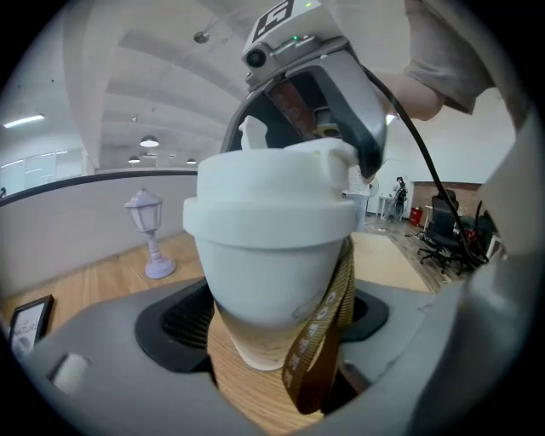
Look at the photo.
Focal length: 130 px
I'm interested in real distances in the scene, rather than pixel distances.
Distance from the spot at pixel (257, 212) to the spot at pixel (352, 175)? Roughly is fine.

The distance separating the spot at pixel (352, 175) and the spot at pixel (257, 212) is roughly 1.48 m.

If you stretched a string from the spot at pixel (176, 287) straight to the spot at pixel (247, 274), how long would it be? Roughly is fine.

The Euclidean distance from the spot at pixel (176, 287) to the spot at pixel (247, 274) measures 0.07 m.

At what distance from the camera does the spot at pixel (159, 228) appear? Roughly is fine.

Relative to the camera, the spot at pixel (159, 228) sits at a depth of 0.41 m.

